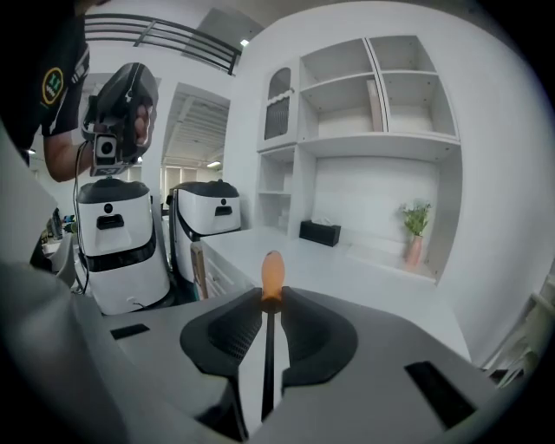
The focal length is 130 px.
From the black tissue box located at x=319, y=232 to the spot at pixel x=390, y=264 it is thirty-seven centimetres.
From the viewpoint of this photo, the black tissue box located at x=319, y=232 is sixty-eight centimetres away.
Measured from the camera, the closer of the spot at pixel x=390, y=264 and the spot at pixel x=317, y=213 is the spot at pixel x=390, y=264.
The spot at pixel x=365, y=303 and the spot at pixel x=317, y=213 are sixty-two centimetres apart.
